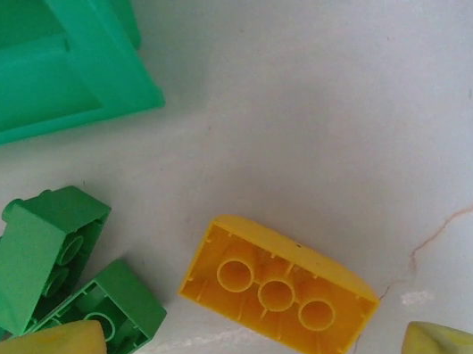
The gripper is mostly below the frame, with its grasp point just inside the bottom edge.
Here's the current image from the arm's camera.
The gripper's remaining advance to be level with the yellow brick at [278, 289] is 0.032 m.
